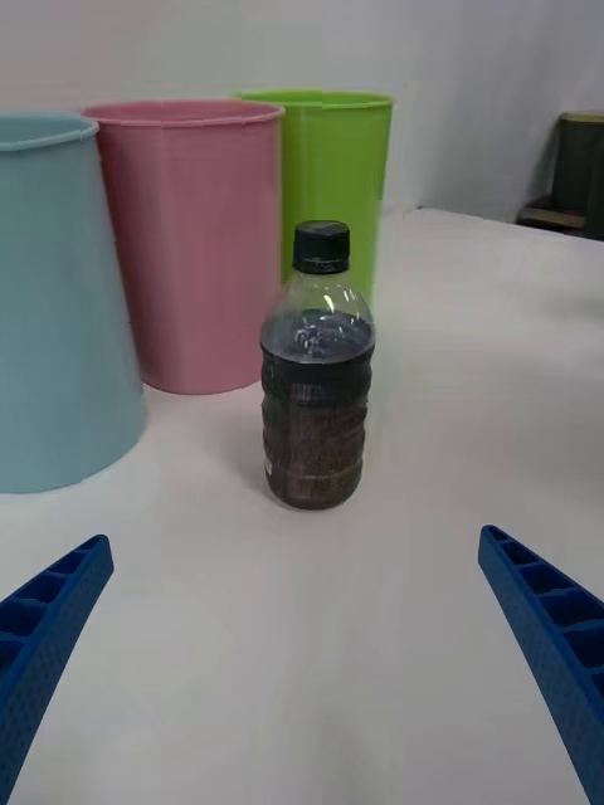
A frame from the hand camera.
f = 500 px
the lime green bin at (330, 155) / the bottle at (317, 354) distance = 26.1 centimeters
object width the bottle at (317, 354) = 6.2 centimeters
